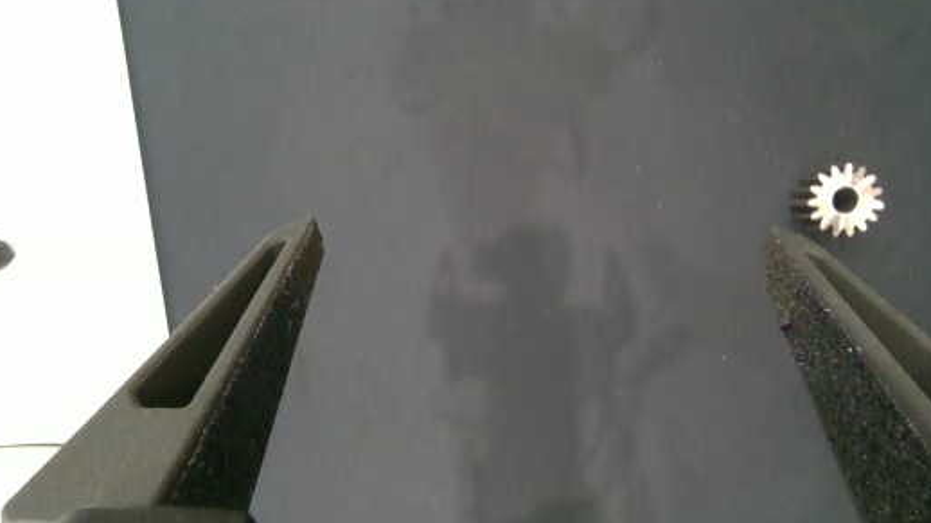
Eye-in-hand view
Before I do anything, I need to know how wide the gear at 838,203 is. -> approx. 1.8 in
